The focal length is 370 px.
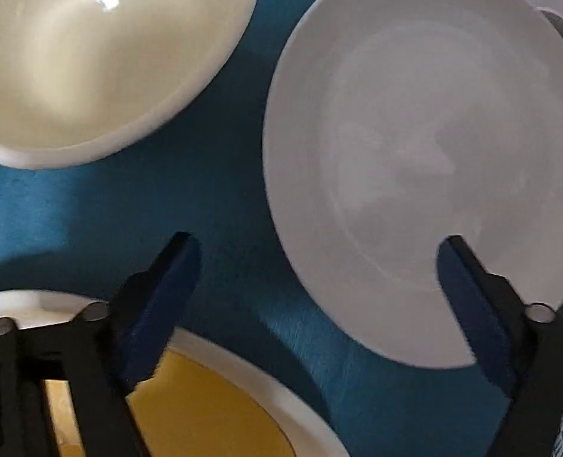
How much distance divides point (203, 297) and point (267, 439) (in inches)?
2.66

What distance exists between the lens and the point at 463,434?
164mm

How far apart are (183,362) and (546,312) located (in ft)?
0.404

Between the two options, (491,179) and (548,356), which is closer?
(548,356)

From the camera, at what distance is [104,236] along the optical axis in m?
0.135

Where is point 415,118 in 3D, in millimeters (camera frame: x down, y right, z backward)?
(-50, 63, -158)

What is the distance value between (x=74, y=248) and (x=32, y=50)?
3.71 inches

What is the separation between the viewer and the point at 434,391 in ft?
0.527

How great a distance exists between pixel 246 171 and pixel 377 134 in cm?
6.1

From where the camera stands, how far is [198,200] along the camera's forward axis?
5.60 inches

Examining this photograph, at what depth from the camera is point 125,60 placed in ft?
0.454

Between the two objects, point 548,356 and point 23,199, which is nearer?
point 548,356

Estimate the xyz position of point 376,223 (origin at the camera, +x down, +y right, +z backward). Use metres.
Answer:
(-0.002, 0.042, -0.158)

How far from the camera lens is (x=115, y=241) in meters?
0.135

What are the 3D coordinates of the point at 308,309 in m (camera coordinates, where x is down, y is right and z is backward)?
(0.034, 0.011, -0.150)

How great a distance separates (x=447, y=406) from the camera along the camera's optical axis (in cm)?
16.2

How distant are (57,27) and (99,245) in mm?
104

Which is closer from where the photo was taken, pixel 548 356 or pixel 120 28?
pixel 548 356

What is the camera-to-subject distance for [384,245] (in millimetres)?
159

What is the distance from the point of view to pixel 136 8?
0.138 metres
